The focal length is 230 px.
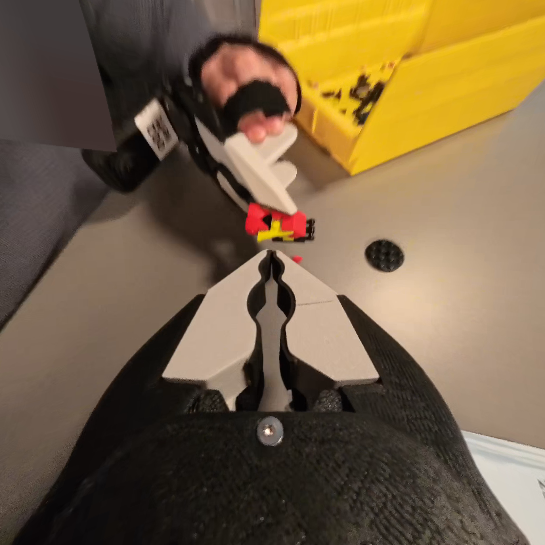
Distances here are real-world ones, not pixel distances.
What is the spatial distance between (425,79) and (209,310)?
236 mm

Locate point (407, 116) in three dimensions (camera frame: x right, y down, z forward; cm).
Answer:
(12.2, -14.1, 20.6)

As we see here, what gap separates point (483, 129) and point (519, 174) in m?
0.082

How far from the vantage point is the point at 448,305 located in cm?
18.4

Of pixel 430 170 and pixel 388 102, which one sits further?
pixel 430 170

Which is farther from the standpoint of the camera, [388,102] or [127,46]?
[127,46]

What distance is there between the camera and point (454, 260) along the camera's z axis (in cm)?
20.3

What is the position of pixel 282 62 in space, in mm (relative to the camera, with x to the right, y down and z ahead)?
(9, -176, 192)

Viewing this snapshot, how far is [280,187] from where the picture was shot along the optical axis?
0.151m

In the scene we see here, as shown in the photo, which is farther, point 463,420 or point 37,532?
point 463,420

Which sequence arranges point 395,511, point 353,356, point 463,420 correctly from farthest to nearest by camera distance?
1. point 463,420
2. point 353,356
3. point 395,511

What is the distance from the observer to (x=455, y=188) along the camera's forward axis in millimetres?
241

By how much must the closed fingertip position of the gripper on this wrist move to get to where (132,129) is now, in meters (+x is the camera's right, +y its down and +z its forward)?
(-0.116, -0.105, 0.037)

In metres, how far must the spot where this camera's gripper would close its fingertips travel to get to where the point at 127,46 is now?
0.322

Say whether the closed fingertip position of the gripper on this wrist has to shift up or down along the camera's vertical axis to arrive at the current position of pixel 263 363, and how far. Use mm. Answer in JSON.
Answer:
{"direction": "down", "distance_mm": 80}

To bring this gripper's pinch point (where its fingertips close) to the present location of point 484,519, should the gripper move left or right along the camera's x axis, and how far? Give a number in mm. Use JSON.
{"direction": "right", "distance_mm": 38}

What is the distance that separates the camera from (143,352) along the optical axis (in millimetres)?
72

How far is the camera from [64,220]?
0.694 ft

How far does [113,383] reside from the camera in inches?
2.52

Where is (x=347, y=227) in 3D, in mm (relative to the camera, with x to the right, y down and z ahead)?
(73, -44, 222)

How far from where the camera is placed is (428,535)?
0.123 ft

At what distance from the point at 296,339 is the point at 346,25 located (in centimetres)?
42.2

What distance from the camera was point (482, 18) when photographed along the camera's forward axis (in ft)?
0.962

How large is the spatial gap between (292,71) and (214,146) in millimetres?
103

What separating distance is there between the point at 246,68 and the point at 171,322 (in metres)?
0.178

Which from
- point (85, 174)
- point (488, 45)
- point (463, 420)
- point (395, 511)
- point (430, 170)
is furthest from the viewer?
point (430, 170)

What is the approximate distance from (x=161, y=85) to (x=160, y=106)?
21 millimetres
